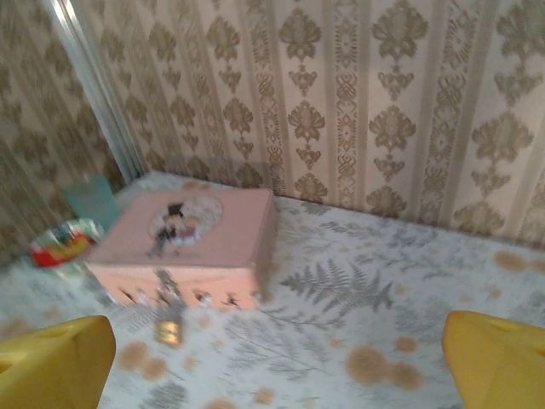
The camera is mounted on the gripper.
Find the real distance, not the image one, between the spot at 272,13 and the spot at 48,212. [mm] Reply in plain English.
The actual distance between the spot at 272,13 and the spot at 48,212 is close to 621 millimetres.
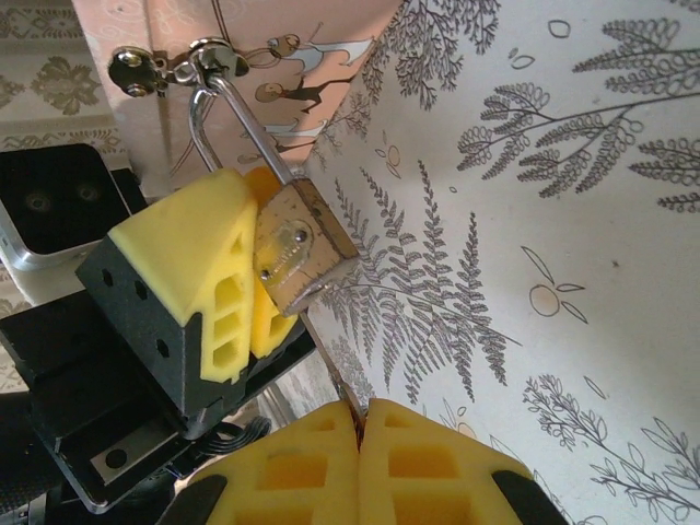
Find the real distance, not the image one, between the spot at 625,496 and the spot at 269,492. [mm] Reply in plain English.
The actual distance between the spot at 625,496 and the spot at 269,492 is close to 81 millimetres.
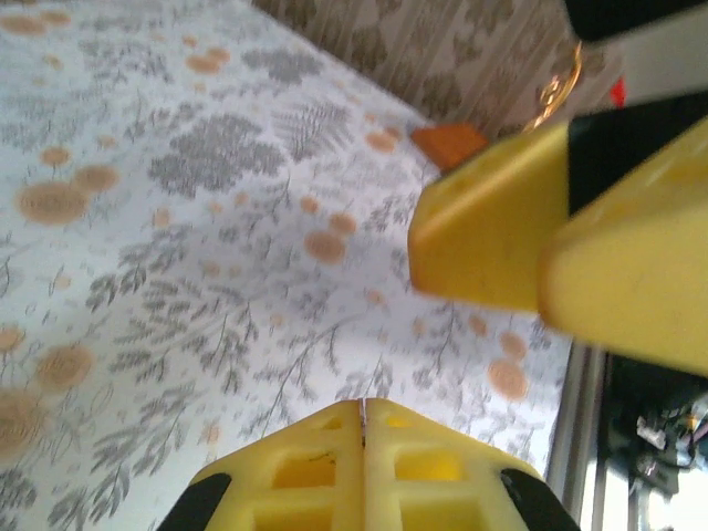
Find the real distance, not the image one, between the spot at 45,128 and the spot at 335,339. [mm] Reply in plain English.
The actual distance between the spot at 45,128 and the spot at 335,339 is close to 314 millimetres.
